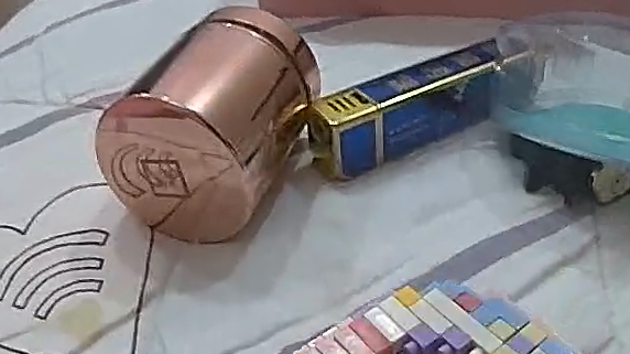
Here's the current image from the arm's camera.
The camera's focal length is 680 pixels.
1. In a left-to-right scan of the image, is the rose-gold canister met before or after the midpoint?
Before.
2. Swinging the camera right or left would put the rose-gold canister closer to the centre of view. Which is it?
Left.
